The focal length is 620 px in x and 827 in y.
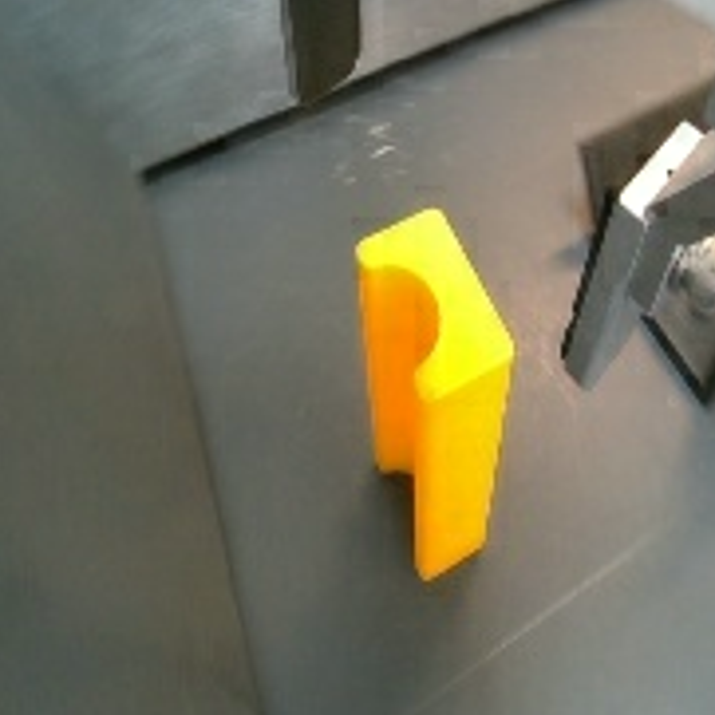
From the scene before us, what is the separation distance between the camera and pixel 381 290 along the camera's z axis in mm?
190

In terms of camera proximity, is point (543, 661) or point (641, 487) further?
point (641, 487)

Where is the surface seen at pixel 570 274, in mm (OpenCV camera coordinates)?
(108, -31, 304)

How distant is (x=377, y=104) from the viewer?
14.63 inches

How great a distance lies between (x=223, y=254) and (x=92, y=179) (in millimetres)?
68

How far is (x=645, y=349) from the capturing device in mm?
282

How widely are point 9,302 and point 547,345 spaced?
224 mm

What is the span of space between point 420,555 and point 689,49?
1.033 feet

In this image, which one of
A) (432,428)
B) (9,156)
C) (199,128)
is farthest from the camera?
(199,128)

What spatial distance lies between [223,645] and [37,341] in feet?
0.354

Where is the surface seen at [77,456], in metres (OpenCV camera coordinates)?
(-0.097, 0.025, 0.223)

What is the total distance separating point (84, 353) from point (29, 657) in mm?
96

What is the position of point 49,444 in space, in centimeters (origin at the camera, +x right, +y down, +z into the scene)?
(-10.4, 2.2, 21.8)

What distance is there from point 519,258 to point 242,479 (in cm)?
15.8

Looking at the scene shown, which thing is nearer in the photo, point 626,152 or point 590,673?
point 590,673

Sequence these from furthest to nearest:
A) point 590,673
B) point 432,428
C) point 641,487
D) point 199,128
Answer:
point 199,128
point 641,487
point 590,673
point 432,428

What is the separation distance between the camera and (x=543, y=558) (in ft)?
0.799

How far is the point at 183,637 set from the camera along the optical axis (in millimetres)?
215

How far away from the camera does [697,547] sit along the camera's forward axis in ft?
0.788

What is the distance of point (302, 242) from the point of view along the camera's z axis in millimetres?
327

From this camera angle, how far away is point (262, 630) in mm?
242

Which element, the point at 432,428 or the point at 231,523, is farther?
the point at 231,523

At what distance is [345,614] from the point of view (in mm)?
242
